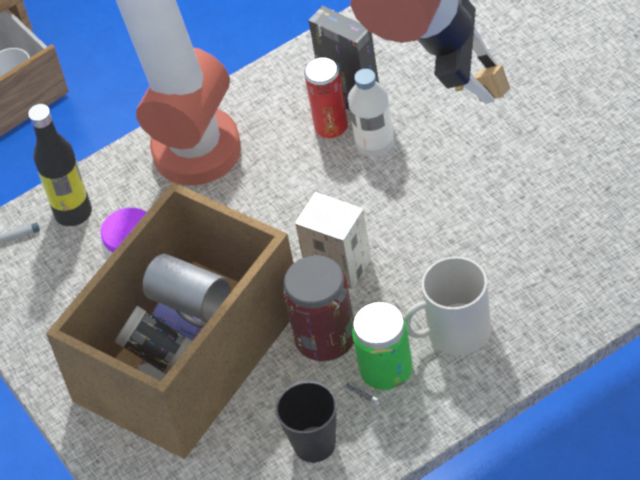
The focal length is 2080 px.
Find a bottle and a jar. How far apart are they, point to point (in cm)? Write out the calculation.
Bottle: at (59, 171), depth ≈ 306.4 cm
Jar: at (382, 346), depth ≈ 282.9 cm
Difference across the image ≈ 53.0 cm
Depth difference = 306.4 - 282.9 = 23.5 cm
Straight-line distance = √(difference across the image² + depth difference²) = √(53.0² + 23.5²) = 58.0 cm
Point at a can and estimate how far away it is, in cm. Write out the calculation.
Position in the image: (326, 98)
Opposite edges: (309, 101), (342, 95)
Size in the image = √((342 - 309)² + (101 - 95)²) = 34 px
Physical size ≈ 5.1 cm
Distance = focal length · physical size / size in the image = 2080 · 5.1 / 34 = 312.0 cm
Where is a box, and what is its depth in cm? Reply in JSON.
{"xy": [335, 235], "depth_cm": 294.1}
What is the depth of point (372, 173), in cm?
315.8
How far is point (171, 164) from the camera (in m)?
3.171
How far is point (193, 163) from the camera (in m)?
3.167
